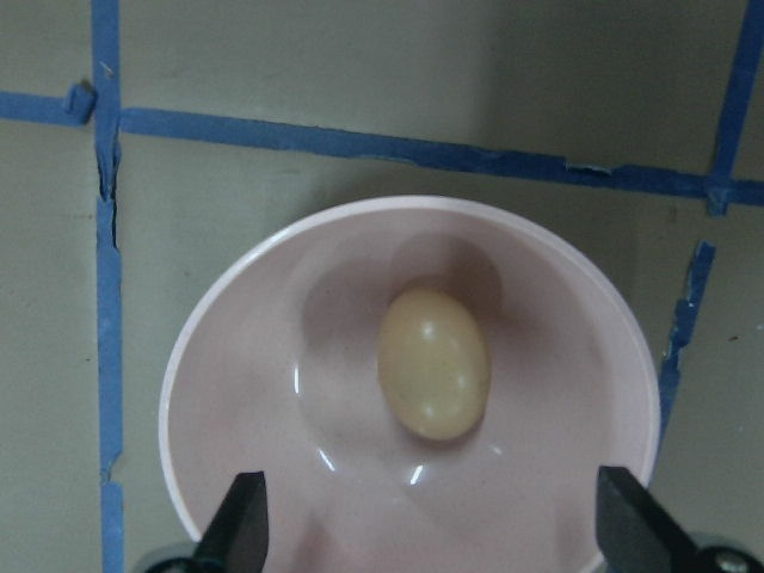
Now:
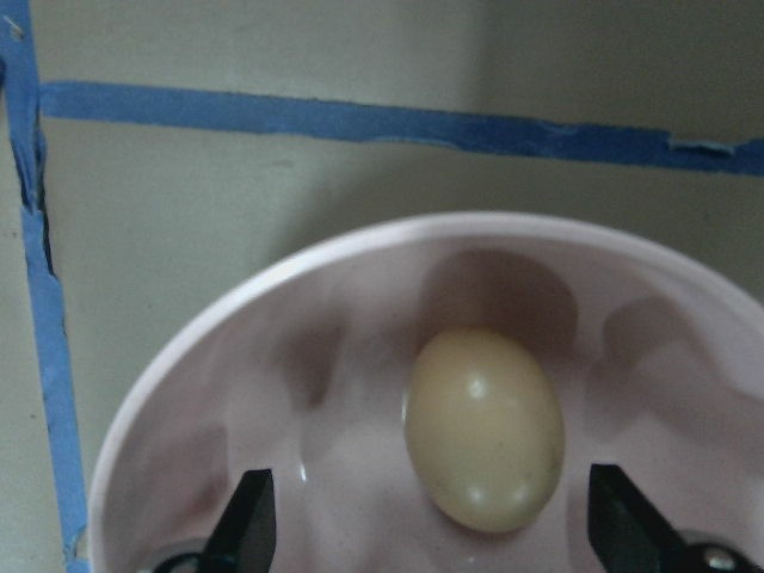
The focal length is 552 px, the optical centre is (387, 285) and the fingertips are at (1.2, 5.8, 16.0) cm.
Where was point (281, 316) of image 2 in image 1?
[292, 270]
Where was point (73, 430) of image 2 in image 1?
[118, 371]
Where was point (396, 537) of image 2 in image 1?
[365, 446]
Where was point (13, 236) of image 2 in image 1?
[89, 218]
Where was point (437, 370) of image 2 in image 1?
[401, 316]
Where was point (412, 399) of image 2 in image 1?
[382, 338]
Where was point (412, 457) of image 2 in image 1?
[382, 384]
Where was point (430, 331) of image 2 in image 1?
[397, 293]
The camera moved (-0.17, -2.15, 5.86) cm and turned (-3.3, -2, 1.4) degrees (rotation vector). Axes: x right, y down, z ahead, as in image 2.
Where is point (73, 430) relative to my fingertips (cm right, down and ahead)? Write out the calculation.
Same point in image 1: (118, 371)
Lens distortion: small
Without the rotation = (118, 371) rotated by (3.3, 2, -1.4) degrees = (145, 344)
Parallax in y = 344 − 430 = -86 px
Pixels from centre = 344 − 285 = 59 px
Depth = (focal length × move down − pixels from centre × move ahead) ÷ parallax = (552 × (-2.15) − 59 × 5.86) ÷ (-86) = (-1186.8 − 345.74) ÷ (-86) = -1532.54 ÷ (-86) = 17.8 cm
Right of the camera = (x − centre x) × depth ÷ focal length = (73 − 387) × 17.8 ÷ 552 = -10.1 cm
Down from the camera = (y − centre y) × depth ÷ focal length = (430 − 285) × 17.8 ÷ 552 = 4.7 cm
Offset = (right, down, depth) − fingertips = (-10.1, 4.7, 17.8) − (1.2, 5.8, 16.0) = (-11.3, -1.1, 1.8) cm
Between the fingers? no
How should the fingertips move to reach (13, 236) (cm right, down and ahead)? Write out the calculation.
Same point in image 1: (89, 218)
Lens distortion: small
Without the rotation = (89, 218) rotated by (3.3, 2, -1.4) degrees = (109, 194)
Parallax in x = 109 − 13 = 96 px
Pixels from centre = 109 − 387 = -278 px
Depth = (focal length × move right − pixels from centre × move ahead) ÷ parallax = (552 × (-0.17) − (-278) × 5.86) ÷ 96 = (-93.84 − (-1629.08)) ÷ 96 = 1535.24 ÷ 96 = 16.0 cm
Right of the camera = (x − centre x) × depth ÷ focal length = (13 − 387) × 16.0 ÷ 552 = -10.8 cm
Down from the camera = (y − centre y) × depth ÷ focal length = (236 − 285) × 16.0 ÷ 552 = -1.4 cm
Offset = (right, down, depth) − fingertips = (-10.8, -1.4, 16.0) − (1.2, 5.8, 16.0) = (-12.0, -7.2, 0.0) cm
Between the fingers? no
